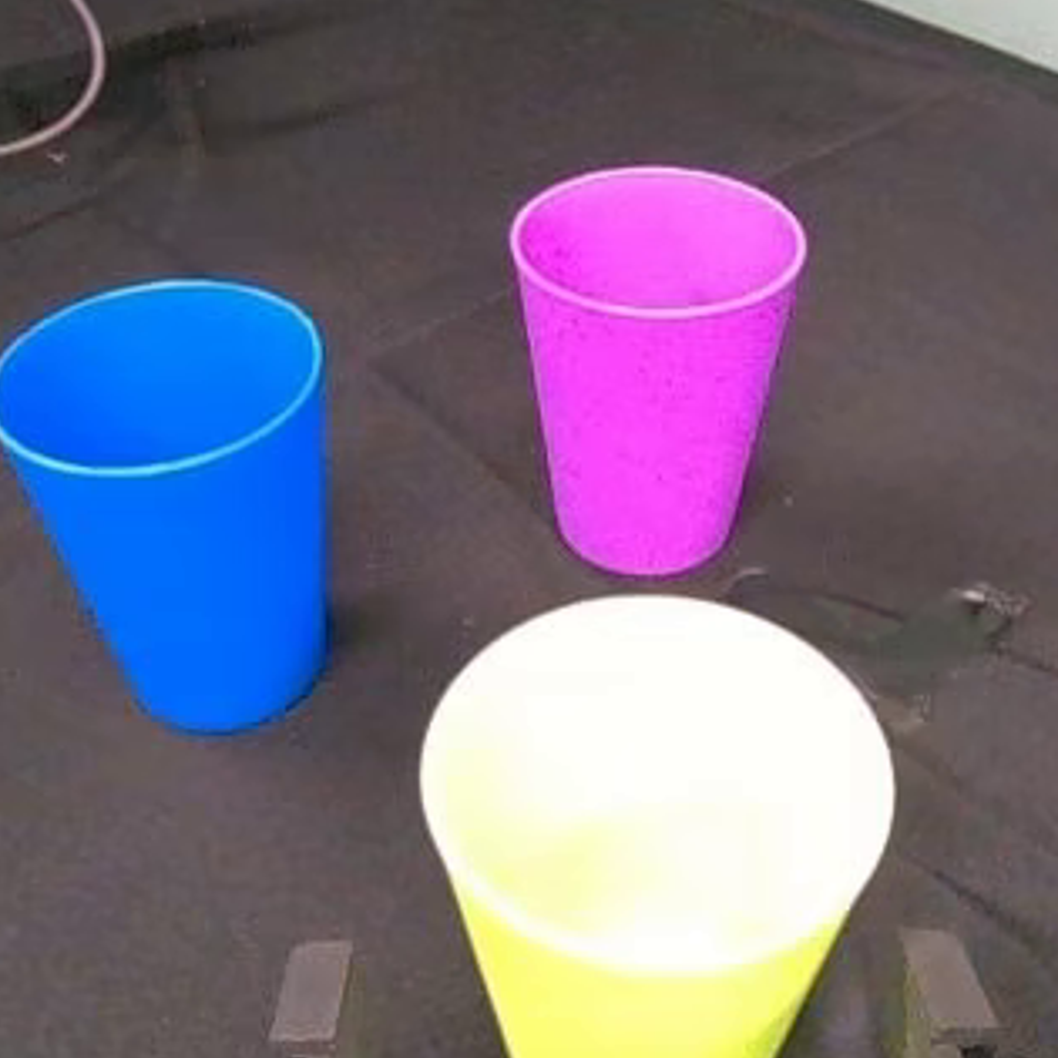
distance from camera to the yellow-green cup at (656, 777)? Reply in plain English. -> Looks like 21.7cm.
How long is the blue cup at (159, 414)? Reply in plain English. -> Somewhere around 9.3cm.
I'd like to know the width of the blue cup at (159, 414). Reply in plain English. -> That'd be about 5.6cm.
